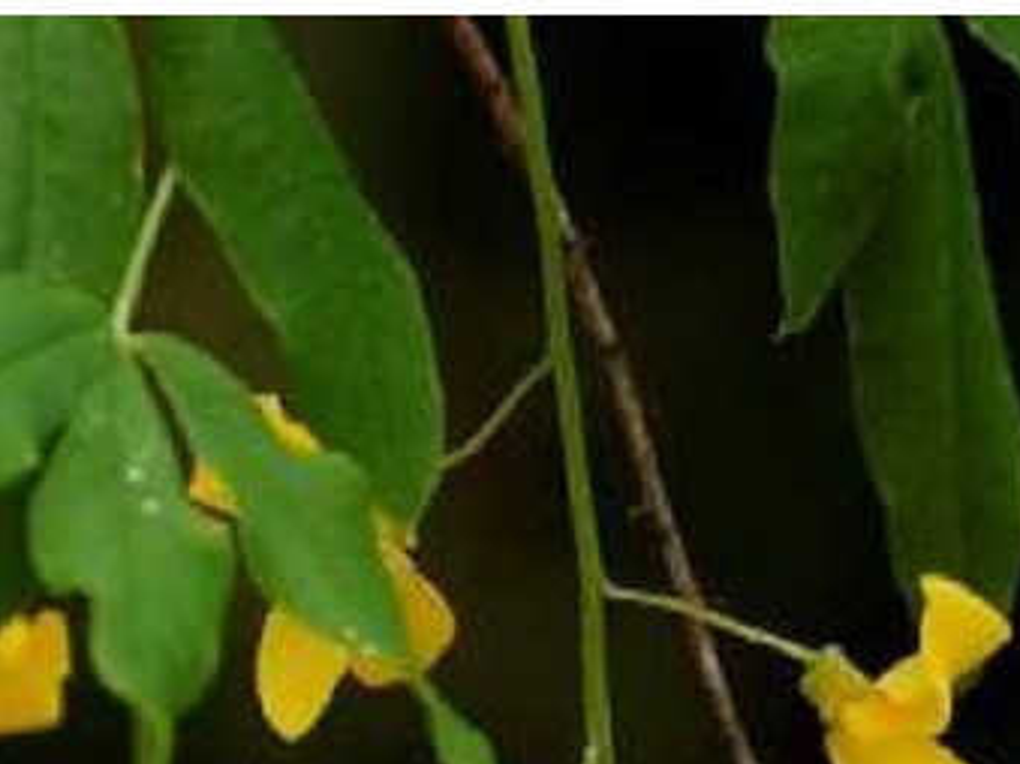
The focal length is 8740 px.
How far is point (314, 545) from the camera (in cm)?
66.8
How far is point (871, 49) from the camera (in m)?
0.74
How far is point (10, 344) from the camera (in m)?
0.66
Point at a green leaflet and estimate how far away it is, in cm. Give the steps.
Location: (937, 362)
Edge pixels: (925, 28), (961, 579)
Apparent size = √((961 - 925)² + (579 - 28)²) = 552 px
Real size ≈ 4.8 cm
Distance from the camera = focal length · real size / apparent size = 8740 · 4.8 / 552 = 76.0 cm
